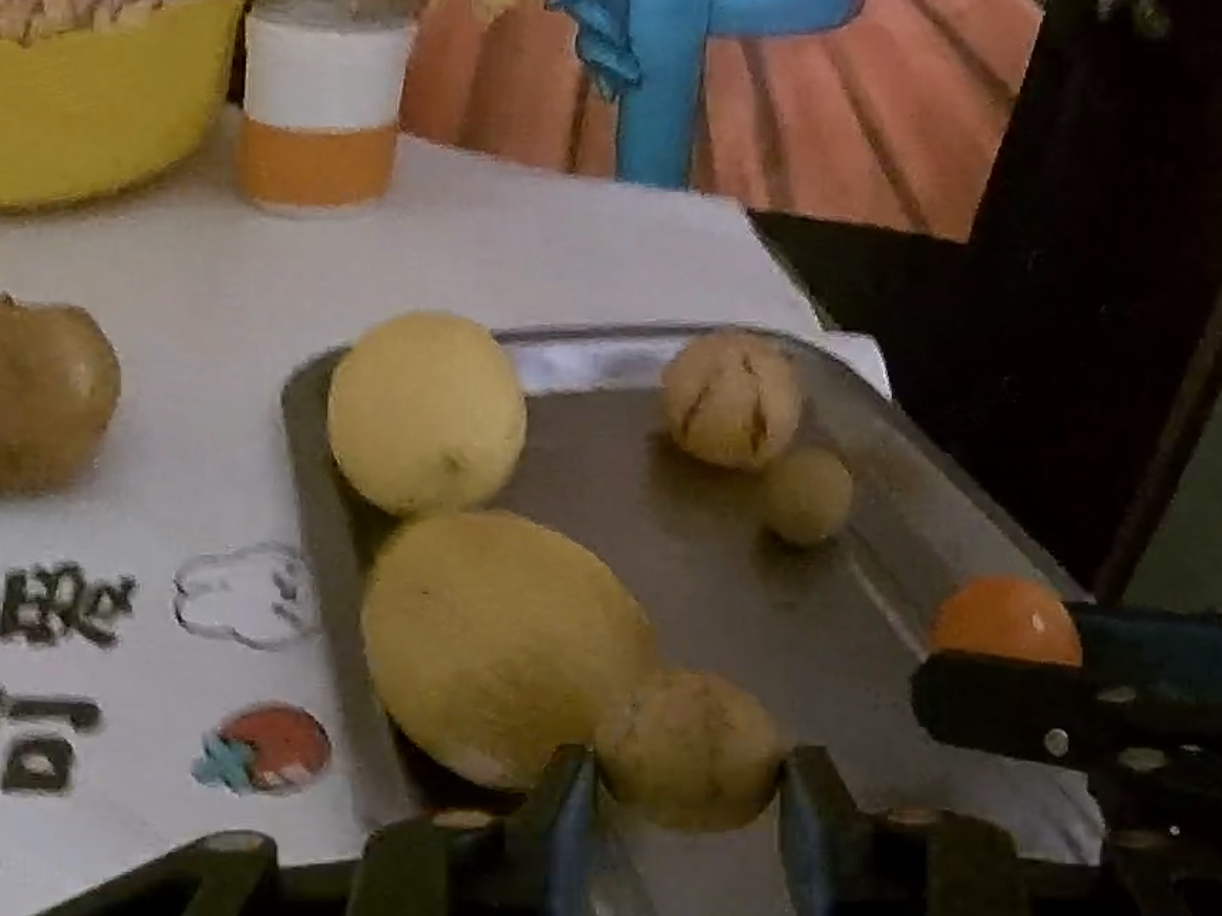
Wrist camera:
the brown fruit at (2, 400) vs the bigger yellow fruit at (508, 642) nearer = bigger yellow fruit
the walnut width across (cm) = 4.6
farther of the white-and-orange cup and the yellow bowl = white-and-orange cup
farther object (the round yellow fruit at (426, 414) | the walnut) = walnut
